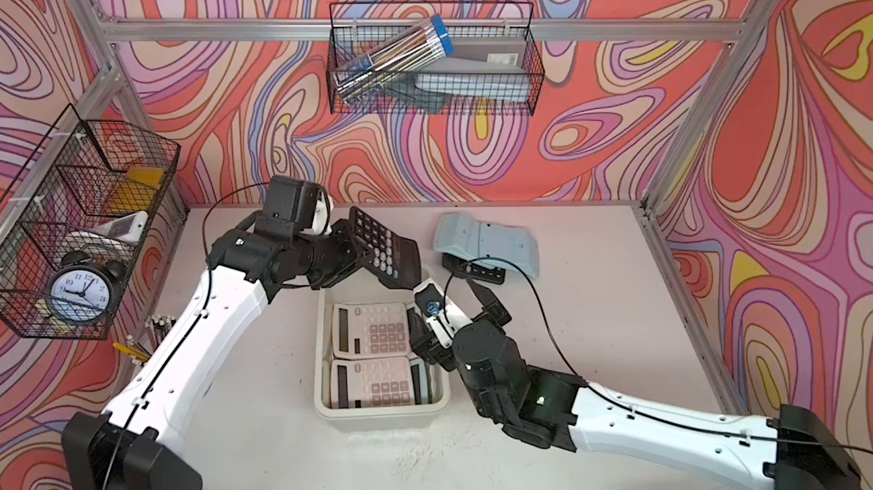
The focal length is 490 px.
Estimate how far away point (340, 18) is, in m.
0.916
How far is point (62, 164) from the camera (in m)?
0.778
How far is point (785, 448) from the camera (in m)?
0.430
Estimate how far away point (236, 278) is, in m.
0.513
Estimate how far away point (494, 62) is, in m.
0.902
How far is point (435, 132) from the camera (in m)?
1.111
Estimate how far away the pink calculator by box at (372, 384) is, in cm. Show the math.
Physical size: about 9.4 cm
Endpoints: (372, 357), (372, 410)
Size in the image = 410 - 357 = 53 px
Depth = focal length * physical size / size in the image = 490 * 9.4 / 53 = 86.9 cm
